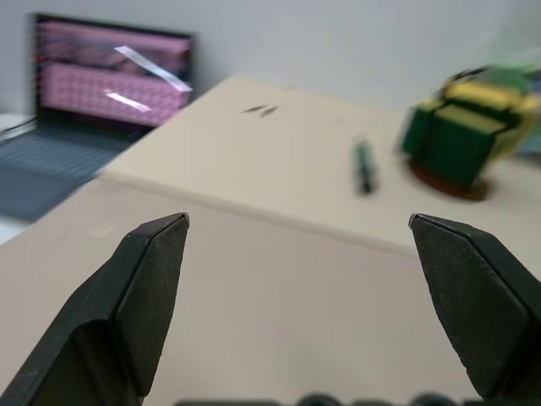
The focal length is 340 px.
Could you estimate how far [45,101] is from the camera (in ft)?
2.236

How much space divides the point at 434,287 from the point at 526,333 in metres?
0.029

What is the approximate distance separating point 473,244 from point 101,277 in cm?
8.0

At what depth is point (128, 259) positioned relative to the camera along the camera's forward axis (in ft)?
0.226

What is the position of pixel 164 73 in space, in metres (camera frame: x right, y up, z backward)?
(-0.198, 0.244, -0.621)

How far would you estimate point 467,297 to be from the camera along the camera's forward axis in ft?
0.246

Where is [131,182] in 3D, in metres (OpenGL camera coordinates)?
(-0.133, 0.020, -0.318)

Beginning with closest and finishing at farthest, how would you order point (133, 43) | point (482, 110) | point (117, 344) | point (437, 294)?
1. point (117, 344)
2. point (437, 294)
3. point (482, 110)
4. point (133, 43)

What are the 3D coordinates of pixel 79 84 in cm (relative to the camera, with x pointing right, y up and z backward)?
(-38.1, 23.8, -65.8)

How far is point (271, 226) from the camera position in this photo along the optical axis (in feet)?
0.942

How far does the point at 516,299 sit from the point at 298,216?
243 millimetres

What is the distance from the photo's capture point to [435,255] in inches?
3.50

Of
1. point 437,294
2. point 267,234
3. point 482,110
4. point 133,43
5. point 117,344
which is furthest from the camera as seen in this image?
point 133,43

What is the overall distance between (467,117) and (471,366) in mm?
347

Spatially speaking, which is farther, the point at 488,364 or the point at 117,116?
the point at 117,116

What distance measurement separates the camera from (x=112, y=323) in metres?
0.058

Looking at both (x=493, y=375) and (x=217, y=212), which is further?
(x=217, y=212)

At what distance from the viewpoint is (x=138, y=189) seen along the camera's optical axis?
12.22 inches

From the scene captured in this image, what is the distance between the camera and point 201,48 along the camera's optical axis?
0.621 meters

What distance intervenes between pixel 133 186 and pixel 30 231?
9.1 cm

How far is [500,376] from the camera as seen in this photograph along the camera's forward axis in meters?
0.064

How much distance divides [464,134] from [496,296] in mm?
341

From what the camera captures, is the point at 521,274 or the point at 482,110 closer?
the point at 521,274
